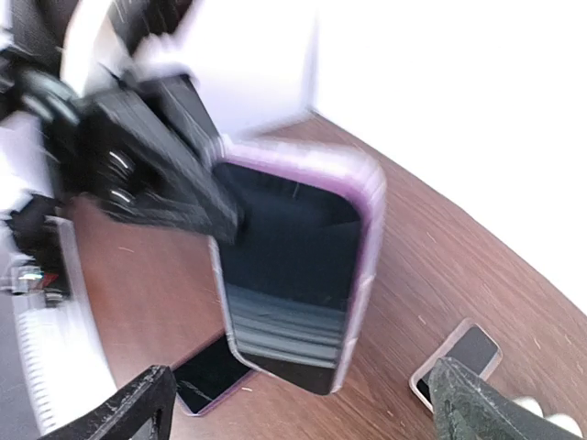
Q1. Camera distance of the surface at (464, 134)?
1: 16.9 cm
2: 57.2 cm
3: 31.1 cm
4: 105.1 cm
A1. 2

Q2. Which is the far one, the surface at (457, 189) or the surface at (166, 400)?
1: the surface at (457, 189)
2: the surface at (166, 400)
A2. 1

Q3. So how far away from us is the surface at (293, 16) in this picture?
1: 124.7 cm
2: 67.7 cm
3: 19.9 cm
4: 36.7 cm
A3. 2

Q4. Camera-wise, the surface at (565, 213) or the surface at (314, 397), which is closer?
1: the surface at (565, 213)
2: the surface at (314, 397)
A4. 2

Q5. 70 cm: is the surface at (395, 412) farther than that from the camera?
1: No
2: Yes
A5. 1

